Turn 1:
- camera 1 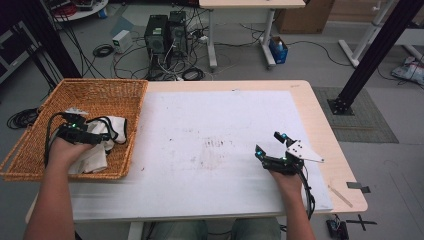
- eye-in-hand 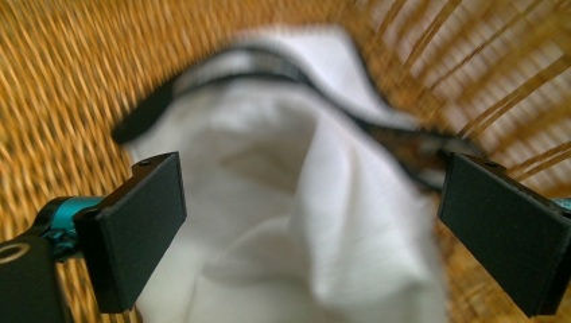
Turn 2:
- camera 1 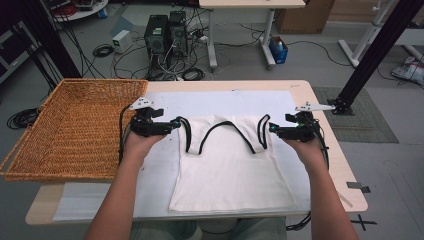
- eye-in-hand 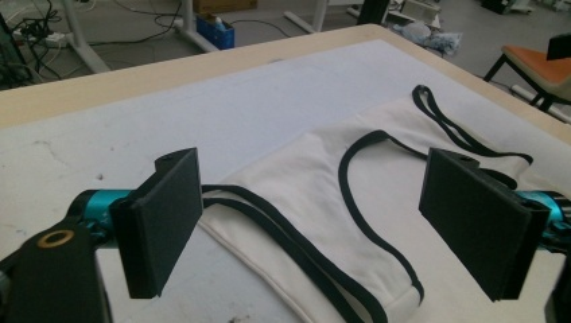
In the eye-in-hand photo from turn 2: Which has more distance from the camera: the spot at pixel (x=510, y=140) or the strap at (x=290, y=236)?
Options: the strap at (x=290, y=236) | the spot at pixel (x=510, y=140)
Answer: the spot at pixel (x=510, y=140)
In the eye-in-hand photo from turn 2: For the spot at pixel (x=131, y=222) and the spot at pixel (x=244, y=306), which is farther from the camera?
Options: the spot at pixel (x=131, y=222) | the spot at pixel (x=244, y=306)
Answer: the spot at pixel (x=244, y=306)
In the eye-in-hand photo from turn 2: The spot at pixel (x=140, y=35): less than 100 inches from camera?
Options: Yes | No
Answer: Yes
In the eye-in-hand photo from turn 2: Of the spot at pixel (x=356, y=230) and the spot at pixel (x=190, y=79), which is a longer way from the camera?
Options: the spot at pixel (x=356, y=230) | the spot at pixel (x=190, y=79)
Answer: the spot at pixel (x=190, y=79)
